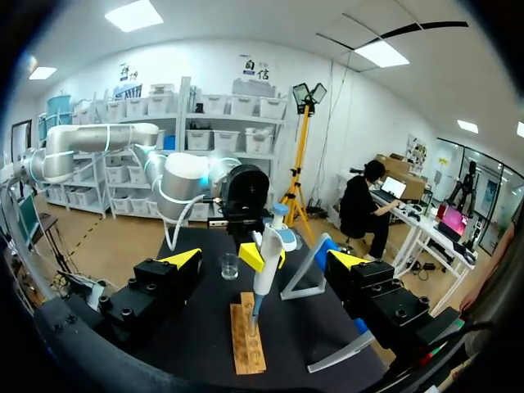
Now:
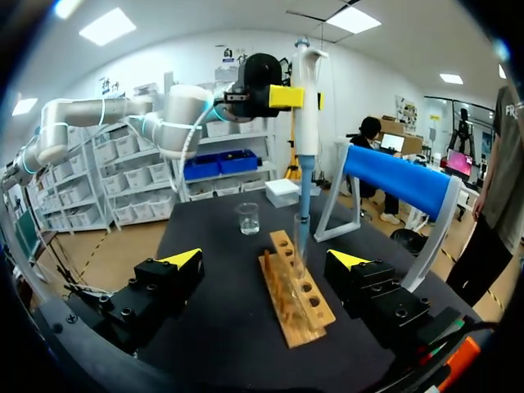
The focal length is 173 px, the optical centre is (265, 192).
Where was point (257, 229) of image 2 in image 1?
[236, 275]
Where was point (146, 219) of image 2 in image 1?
[142, 214]
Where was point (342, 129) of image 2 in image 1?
[348, 162]
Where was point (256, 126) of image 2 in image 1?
[263, 147]
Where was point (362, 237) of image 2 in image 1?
[321, 302]
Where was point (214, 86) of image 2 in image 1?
[229, 100]
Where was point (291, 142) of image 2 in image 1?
[293, 170]
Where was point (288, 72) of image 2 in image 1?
[305, 100]
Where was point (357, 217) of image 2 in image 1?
[323, 283]
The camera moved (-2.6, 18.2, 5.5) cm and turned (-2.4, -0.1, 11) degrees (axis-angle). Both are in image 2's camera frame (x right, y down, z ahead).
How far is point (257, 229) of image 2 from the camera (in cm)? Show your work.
Same point in image 1: (236, 275)
Lens distortion: too large to triangulate
Depth ≈ 53.2 cm
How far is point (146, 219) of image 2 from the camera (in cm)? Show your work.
Same point in image 1: (142, 214)
Lens distortion: too large to triangulate
Depth ≈ 185.1 cm
